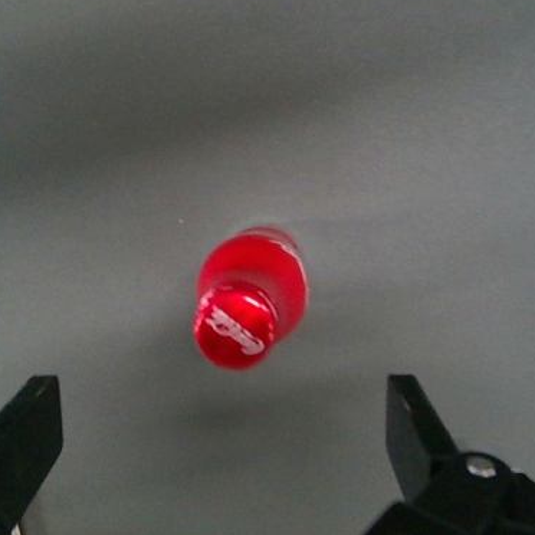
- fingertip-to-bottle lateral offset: 9 mm right
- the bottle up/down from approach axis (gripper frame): 18 mm up
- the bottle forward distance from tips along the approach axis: 31 mm
